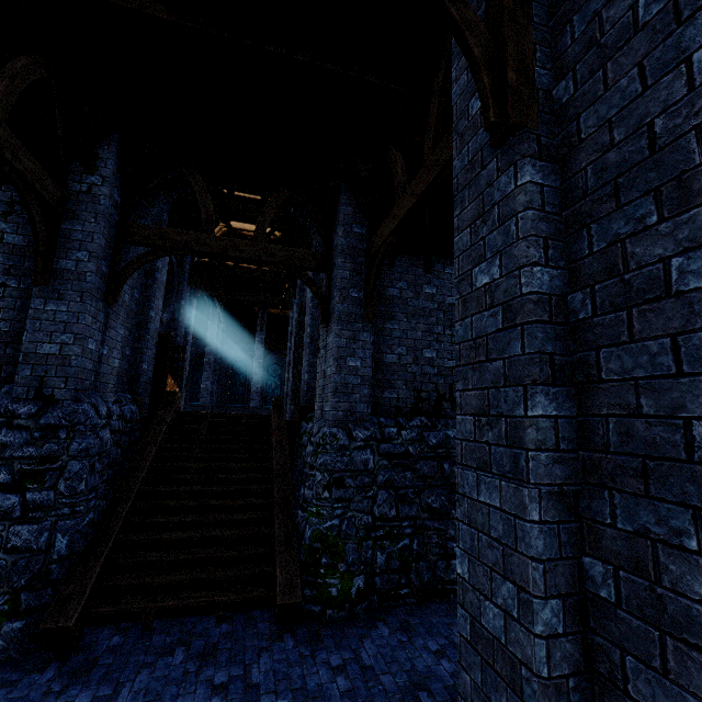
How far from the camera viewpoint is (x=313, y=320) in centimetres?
1112

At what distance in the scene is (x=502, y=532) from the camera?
2150 mm

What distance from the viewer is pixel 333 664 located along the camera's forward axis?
479cm

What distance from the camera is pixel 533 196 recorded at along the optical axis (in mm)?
2254

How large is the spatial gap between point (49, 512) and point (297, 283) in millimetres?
11626

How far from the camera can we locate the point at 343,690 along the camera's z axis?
14.2 ft

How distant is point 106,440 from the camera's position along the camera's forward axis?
650cm

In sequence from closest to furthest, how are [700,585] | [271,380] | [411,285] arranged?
1. [700,585]
2. [411,285]
3. [271,380]

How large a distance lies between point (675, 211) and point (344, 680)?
5878mm

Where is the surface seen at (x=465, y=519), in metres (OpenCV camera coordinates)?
(0.82, 1.21, 2.52)

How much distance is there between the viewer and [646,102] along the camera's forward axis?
6.01ft

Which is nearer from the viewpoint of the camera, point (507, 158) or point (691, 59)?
point (691, 59)

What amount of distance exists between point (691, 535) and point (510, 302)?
141 centimetres

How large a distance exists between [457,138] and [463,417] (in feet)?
7.94

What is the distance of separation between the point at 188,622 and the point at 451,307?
25.9 feet

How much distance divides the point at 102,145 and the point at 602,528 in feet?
29.6

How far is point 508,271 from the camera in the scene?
2.32 meters

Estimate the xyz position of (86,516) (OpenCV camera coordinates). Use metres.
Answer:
(-4.29, 2.67, 5.68)

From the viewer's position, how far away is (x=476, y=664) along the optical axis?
2275 mm

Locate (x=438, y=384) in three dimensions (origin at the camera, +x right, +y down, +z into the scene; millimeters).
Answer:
(1997, 766, 8039)

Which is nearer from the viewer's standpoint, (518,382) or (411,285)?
(518,382)

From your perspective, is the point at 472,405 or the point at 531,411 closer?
the point at 531,411

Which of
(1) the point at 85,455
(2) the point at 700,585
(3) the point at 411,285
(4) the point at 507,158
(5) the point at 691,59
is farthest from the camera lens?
(3) the point at 411,285
